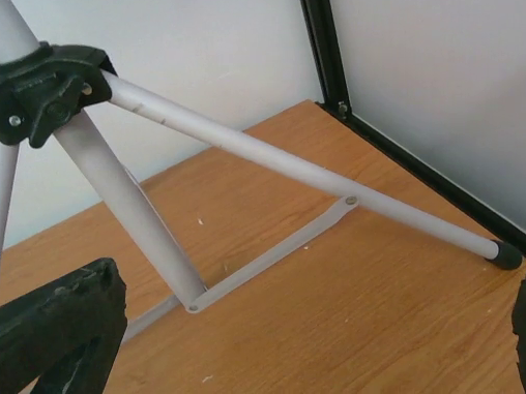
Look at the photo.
<question>From the tips of the fingers, how far forward along the approach axis is the tripod legs seen at column 295, row 172? No need to be exact.</question>
<answer>0.13 m</answer>
